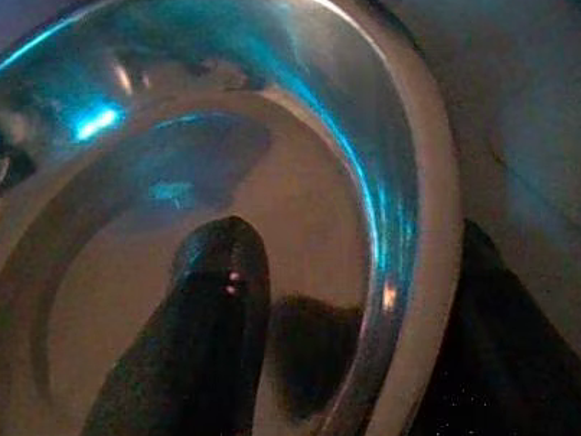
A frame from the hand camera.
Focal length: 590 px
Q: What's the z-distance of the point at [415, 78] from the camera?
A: approximately 0.098 m
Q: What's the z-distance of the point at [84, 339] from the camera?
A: approximately 0.142 m
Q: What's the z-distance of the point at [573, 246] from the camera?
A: approximately 0.093 m
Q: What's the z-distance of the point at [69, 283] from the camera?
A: approximately 0.155 m
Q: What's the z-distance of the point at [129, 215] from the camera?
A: approximately 0.155 m
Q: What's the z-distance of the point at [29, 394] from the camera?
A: approximately 0.141 m
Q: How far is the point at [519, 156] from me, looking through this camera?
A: approximately 0.106 m
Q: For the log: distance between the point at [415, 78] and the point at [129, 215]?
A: approximately 0.089 m
